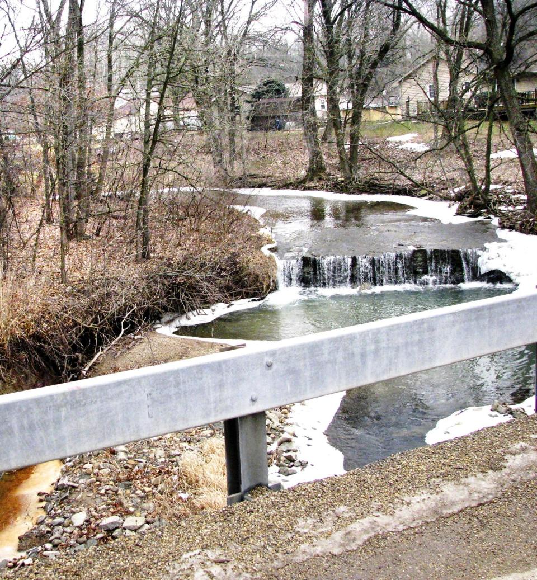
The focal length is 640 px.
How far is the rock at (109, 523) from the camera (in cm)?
443.8
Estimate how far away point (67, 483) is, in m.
5.51
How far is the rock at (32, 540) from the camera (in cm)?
480.9
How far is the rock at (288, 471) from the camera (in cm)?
558.2
